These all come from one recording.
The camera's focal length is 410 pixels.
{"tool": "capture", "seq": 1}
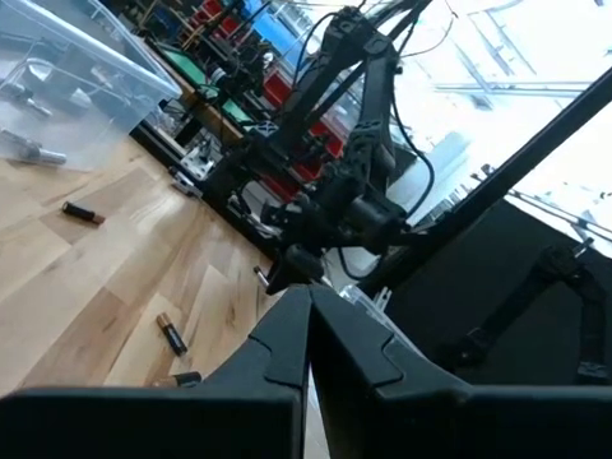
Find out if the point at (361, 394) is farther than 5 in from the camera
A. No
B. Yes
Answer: A
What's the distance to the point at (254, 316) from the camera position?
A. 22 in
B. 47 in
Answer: A
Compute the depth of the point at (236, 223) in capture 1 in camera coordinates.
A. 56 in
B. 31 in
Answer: B
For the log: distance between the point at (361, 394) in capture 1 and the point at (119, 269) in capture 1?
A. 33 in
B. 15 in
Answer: B
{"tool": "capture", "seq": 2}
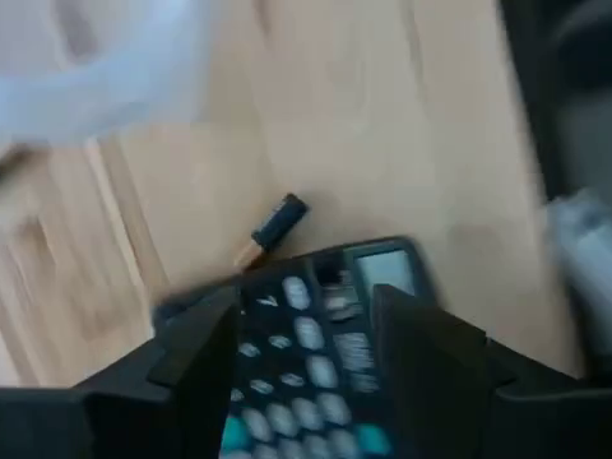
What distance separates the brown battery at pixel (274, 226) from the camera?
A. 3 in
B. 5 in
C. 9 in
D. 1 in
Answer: C
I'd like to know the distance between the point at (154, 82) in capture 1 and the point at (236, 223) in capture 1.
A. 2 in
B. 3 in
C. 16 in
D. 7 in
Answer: C
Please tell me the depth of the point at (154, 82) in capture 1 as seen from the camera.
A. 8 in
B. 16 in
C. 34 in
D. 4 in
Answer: B
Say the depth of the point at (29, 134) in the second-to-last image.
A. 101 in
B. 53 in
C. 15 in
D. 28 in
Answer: C
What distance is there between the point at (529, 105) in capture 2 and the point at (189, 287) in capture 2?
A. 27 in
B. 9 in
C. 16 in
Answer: B
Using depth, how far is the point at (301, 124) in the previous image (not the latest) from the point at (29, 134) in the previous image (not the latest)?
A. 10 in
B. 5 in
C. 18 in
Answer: C
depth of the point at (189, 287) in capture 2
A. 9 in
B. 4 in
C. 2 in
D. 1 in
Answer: A
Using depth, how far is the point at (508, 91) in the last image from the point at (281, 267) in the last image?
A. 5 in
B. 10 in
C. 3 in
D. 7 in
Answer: D
